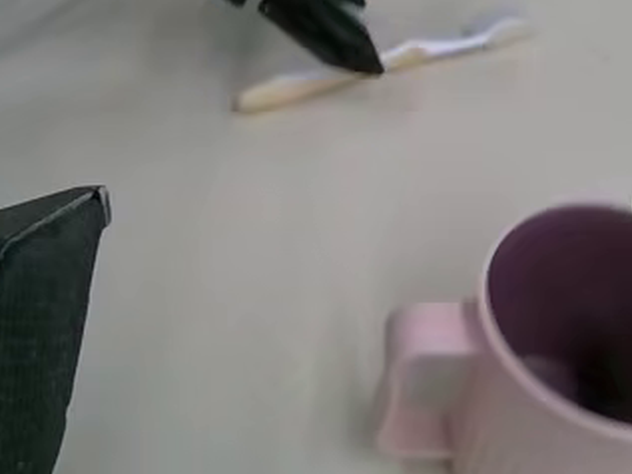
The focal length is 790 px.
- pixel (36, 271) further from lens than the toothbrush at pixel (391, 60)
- No
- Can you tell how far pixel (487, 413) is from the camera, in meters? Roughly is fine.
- ~0.24 m
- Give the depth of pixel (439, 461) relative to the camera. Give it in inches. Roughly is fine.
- ~12 in
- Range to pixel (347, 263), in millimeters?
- ~348 mm
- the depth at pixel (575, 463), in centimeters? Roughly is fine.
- ~23 cm
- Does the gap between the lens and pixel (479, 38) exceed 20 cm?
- Yes
